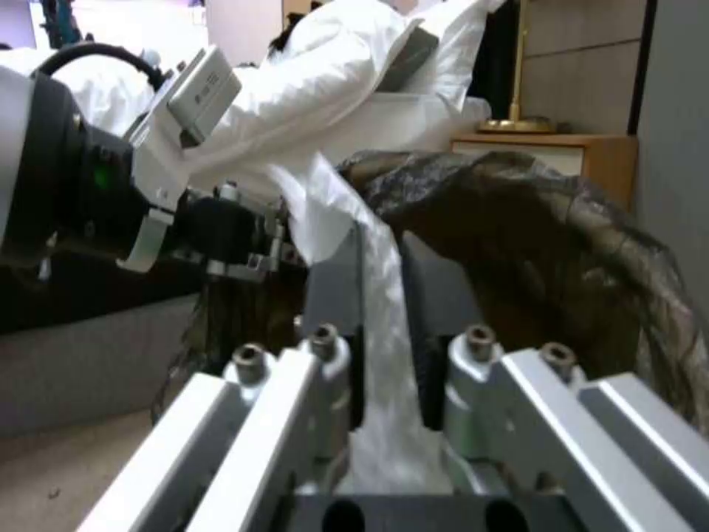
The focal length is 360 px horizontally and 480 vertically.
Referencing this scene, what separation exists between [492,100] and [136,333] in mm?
1149

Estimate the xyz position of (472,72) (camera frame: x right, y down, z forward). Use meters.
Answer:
(0.399, -0.501, 1.232)

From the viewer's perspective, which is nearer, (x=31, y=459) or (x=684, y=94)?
(x=31, y=459)

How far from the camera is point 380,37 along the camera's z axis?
926mm

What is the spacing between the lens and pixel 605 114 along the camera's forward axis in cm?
96.7

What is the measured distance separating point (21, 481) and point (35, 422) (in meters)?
0.127

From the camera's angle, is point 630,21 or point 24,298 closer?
point 24,298

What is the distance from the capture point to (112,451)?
2.090ft

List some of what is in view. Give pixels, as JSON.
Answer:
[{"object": "tissue", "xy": [325, 200]}]

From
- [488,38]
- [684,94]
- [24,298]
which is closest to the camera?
[24,298]

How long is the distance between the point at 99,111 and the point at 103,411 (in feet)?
1.444

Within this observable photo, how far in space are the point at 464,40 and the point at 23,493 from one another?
1295mm

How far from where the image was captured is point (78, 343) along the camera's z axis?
66.5cm

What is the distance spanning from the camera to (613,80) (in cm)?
94.1

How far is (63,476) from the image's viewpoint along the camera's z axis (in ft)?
1.940

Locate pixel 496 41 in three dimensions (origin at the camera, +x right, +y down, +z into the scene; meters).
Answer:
(0.457, -0.550, 1.163)

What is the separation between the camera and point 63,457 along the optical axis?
2.052ft

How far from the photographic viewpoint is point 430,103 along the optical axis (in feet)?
3.345
